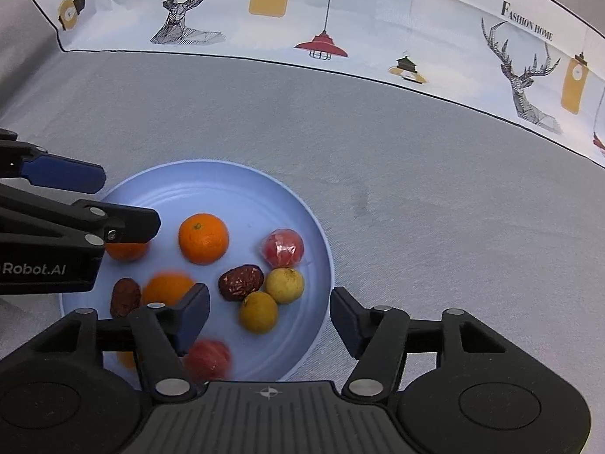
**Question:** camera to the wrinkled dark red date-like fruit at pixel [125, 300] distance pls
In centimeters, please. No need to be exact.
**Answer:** 20 centimeters

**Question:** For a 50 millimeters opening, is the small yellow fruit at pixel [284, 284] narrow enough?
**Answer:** yes

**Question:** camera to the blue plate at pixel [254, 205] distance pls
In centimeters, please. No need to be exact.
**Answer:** 27 centimeters

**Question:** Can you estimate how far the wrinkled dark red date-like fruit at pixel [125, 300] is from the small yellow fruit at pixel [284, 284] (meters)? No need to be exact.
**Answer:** 0.11 meters

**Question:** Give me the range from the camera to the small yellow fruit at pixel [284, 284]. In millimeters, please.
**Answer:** 217 millimeters

